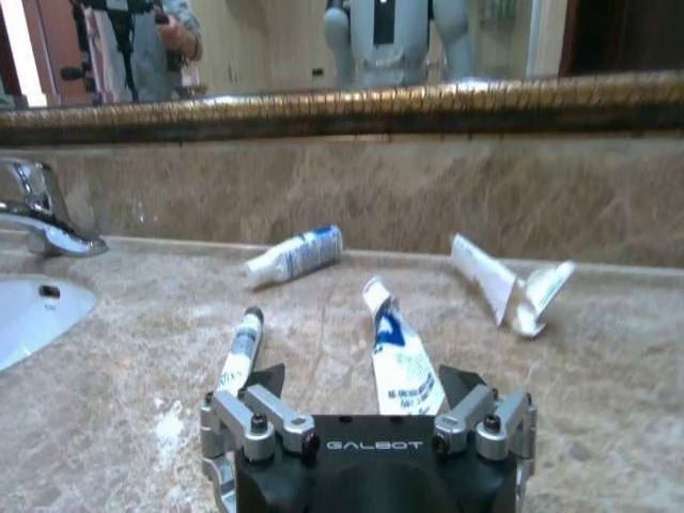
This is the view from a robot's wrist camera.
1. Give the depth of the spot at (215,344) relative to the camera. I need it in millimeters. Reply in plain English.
Maybe 344 millimeters.
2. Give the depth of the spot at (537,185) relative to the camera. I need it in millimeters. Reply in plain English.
Maybe 455 millimeters.
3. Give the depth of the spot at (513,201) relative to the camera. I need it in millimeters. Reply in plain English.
Maybe 467 millimeters.
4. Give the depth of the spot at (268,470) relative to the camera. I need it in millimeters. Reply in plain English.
Maybe 117 millimeters.
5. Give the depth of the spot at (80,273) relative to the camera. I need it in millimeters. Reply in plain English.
Maybe 525 millimeters.
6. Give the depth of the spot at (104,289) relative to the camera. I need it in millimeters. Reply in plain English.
Maybe 468 millimeters.
